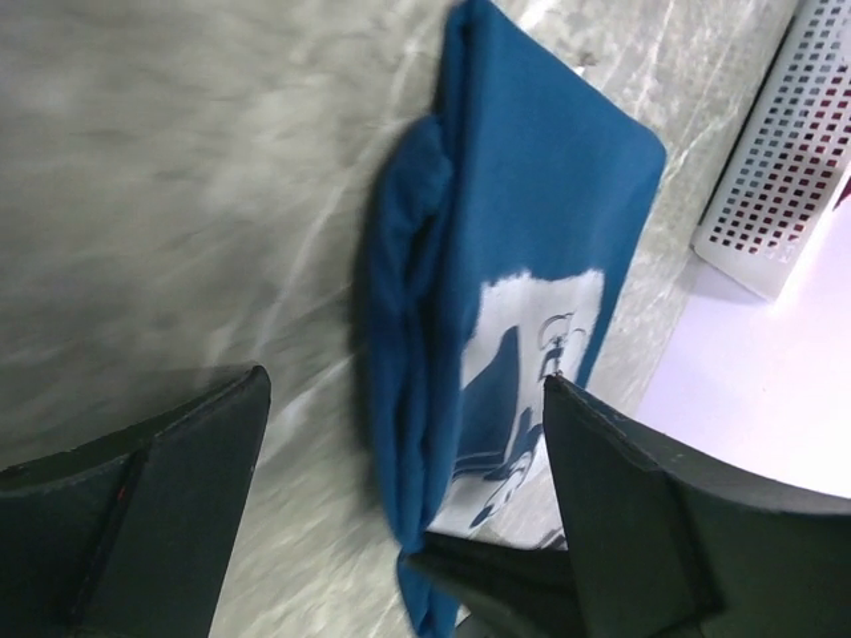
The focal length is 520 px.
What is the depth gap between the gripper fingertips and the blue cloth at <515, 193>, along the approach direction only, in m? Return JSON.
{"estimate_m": 0.074}
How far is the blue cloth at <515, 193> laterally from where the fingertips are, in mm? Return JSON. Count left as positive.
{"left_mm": -38}
